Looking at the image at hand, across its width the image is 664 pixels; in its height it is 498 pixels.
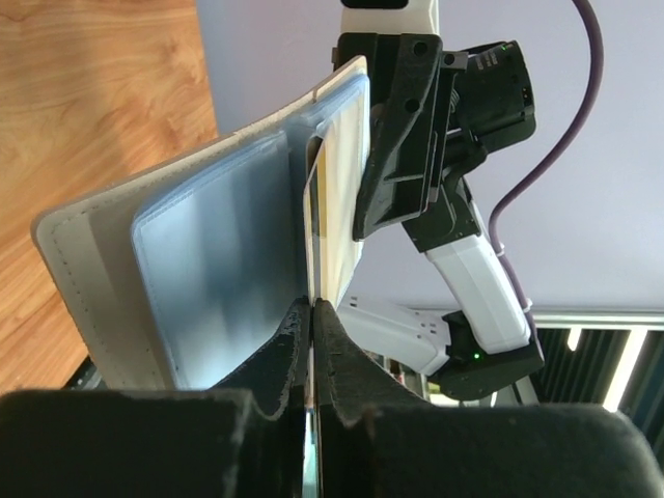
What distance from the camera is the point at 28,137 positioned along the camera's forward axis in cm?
30.3

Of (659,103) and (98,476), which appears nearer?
(98,476)

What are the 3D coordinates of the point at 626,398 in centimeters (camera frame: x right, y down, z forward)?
(210.0, 107.3, 323.6)

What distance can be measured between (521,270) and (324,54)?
50.3 cm

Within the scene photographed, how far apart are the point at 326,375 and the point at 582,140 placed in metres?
0.741

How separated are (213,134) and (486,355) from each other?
0.483m

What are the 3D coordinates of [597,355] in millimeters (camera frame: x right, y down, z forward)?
(2105, 847, 3604)

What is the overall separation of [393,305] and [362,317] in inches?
2.03

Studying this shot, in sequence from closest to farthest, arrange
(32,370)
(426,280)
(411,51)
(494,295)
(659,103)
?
(411,51) → (32,370) → (494,295) → (659,103) → (426,280)

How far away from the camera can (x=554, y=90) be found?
659 millimetres

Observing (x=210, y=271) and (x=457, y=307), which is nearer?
(x=210, y=271)

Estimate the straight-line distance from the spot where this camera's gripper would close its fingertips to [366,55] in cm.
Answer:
16.5

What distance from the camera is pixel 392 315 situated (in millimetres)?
522

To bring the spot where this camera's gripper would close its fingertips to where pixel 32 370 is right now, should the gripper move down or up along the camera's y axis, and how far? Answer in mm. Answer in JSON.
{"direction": "down", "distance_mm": 67}

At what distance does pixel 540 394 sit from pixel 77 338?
4.890 m

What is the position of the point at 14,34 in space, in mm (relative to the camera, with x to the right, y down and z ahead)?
(-212, -143, 290)

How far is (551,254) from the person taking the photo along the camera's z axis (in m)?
0.795

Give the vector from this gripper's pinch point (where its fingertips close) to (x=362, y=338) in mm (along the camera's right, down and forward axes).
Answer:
(41, 84, 368)

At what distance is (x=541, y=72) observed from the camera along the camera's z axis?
0.647 m

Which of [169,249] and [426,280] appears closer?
[169,249]

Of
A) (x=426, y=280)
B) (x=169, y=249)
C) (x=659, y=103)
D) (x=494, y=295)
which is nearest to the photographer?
(x=169, y=249)

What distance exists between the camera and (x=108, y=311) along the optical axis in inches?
3.92

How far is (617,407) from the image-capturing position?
130.66 inches

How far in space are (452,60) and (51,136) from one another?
28.7 centimetres

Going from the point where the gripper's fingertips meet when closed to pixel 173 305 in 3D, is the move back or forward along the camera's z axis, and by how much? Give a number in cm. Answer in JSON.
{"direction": "back", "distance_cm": 4.2}

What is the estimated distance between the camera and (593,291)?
0.828 meters

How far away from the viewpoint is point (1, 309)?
0.918 ft
